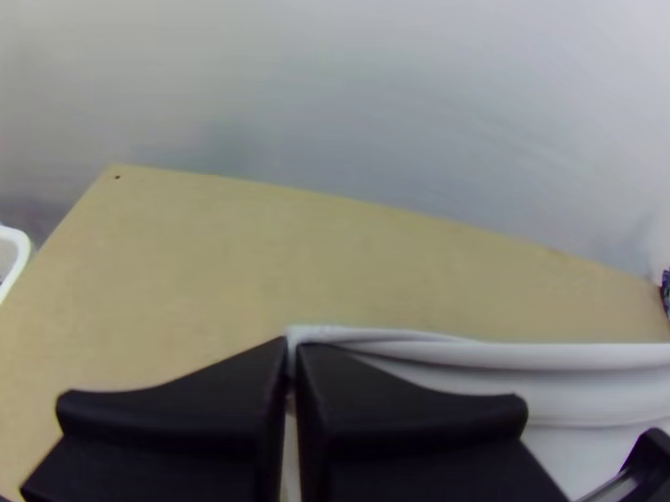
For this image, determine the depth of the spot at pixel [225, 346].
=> 21.5 centimetres
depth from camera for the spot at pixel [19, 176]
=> 38.8 centimetres
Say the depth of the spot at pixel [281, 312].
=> 24.7 centimetres
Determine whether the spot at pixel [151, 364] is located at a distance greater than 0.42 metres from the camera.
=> no
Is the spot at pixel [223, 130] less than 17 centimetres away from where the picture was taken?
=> no
